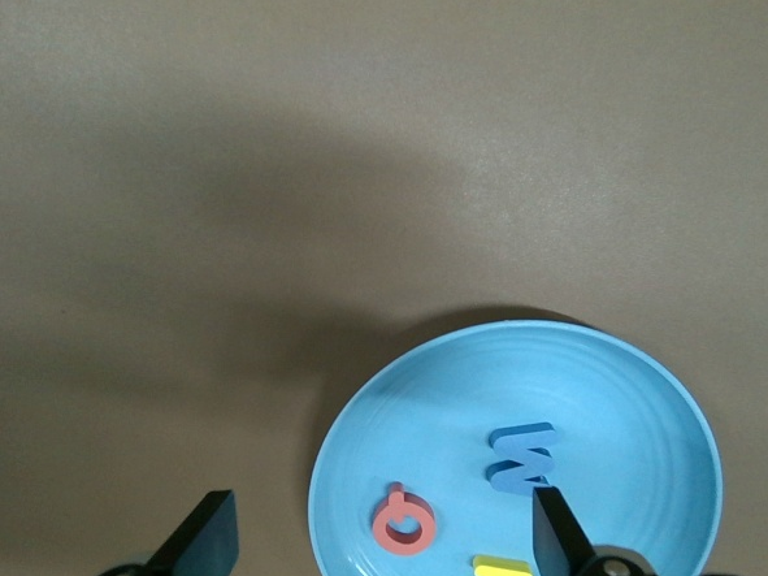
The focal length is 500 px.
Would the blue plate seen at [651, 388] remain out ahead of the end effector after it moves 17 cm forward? Nope
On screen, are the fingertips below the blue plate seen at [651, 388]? Yep
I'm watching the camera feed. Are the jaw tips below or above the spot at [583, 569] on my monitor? Above
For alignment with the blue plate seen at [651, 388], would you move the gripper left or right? Right
